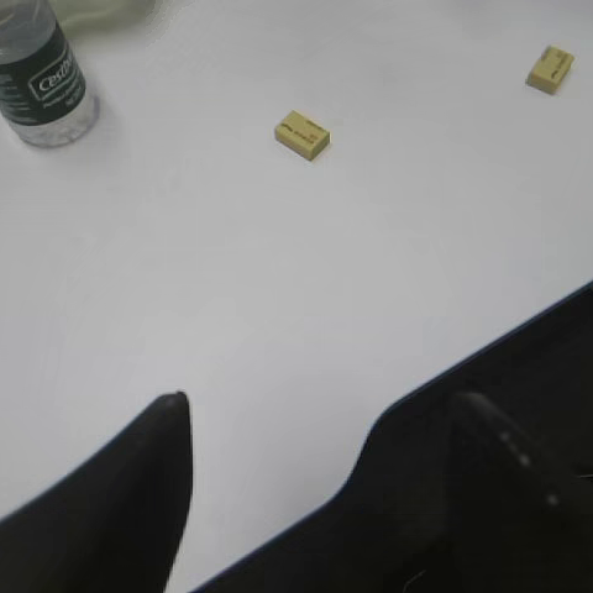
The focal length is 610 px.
> How far forward, along the gripper's axis, is the small yellow eraser block at pixel [297, 132] from the tips of the jaws? Give it in cm.
Roughly 30.9 centimetres
> how much sideways and how much vertical for the gripper to target the small yellow eraser block at pixel [297, 132]
Give it in cm.
0.9 centimetres left, then 1.9 centimetres up
